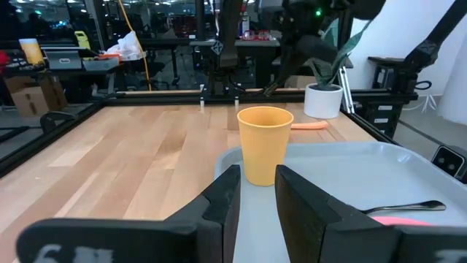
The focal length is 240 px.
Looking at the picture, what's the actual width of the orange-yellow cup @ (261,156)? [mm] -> Roughly 68 mm.
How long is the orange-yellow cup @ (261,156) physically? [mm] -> Roughly 128 mm.
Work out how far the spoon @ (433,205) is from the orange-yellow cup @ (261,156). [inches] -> Roughly 10 in.
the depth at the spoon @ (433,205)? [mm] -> Roughly 338 mm.
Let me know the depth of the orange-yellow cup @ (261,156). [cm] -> Roughly 35 cm.
